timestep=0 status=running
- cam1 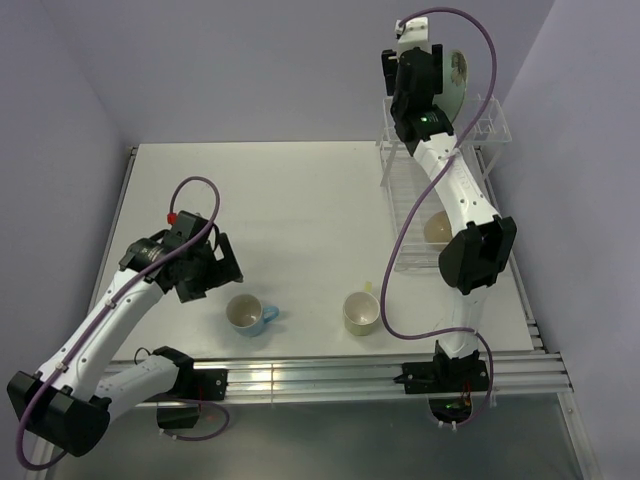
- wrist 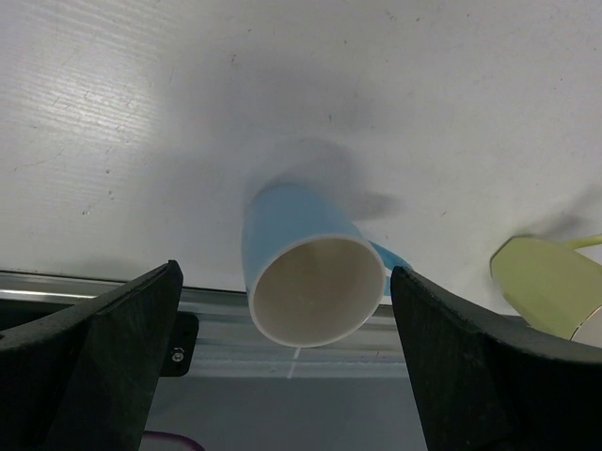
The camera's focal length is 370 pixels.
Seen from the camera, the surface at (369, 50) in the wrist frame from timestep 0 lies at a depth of 26 cm.
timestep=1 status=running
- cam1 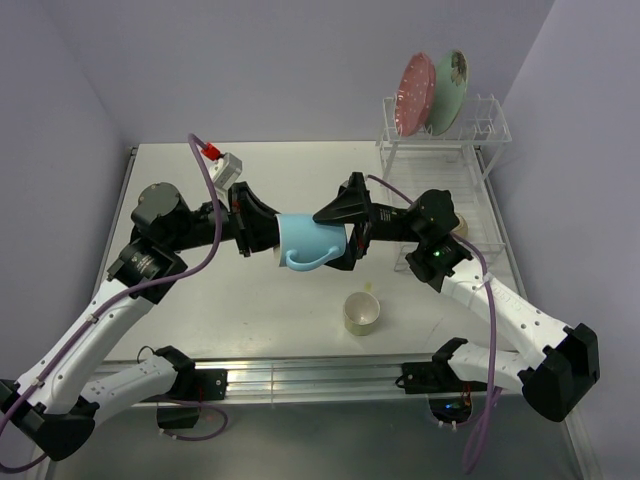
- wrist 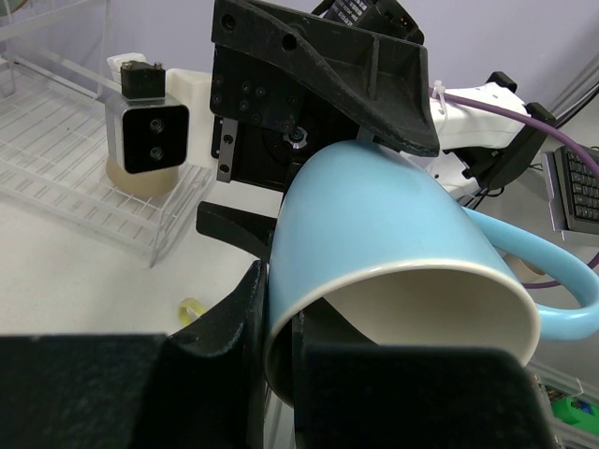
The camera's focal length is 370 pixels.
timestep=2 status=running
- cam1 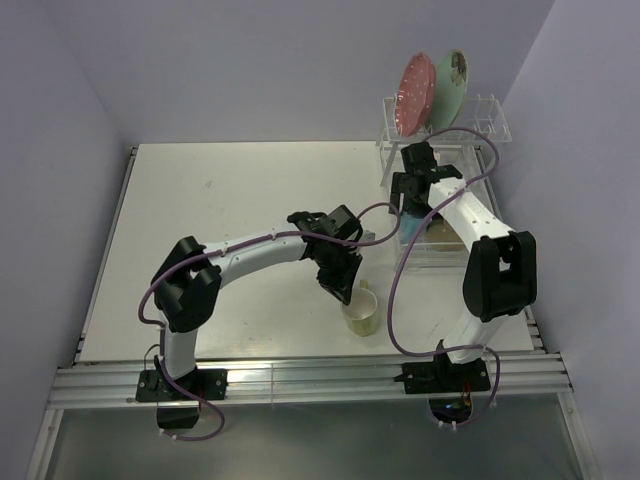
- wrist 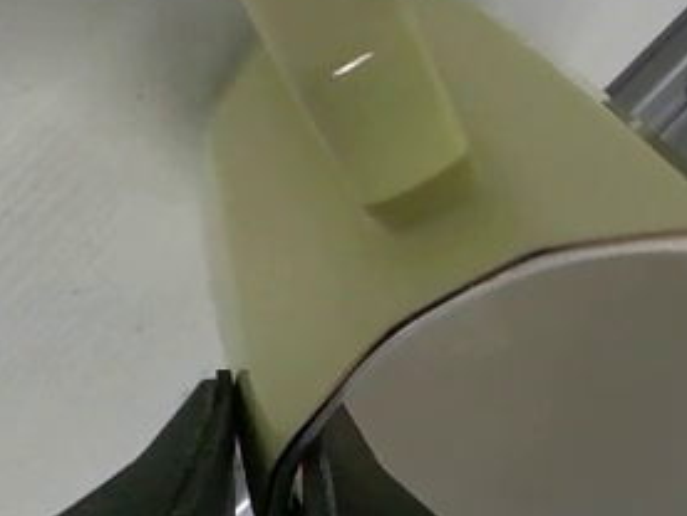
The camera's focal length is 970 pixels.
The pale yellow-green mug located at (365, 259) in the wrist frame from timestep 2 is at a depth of 14 cm.
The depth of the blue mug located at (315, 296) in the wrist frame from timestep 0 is 25 cm.
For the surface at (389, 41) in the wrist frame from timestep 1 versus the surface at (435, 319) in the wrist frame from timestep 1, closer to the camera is the surface at (435, 319) in the wrist frame from timestep 1.
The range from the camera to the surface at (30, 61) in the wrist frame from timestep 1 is 68 cm.
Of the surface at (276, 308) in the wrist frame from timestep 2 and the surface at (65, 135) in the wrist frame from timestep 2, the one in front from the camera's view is the surface at (276, 308) in the wrist frame from timestep 2.
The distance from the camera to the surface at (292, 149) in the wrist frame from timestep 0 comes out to 28 cm.
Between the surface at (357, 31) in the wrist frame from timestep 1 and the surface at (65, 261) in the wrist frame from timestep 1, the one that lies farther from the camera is the surface at (65, 261) in the wrist frame from timestep 1.
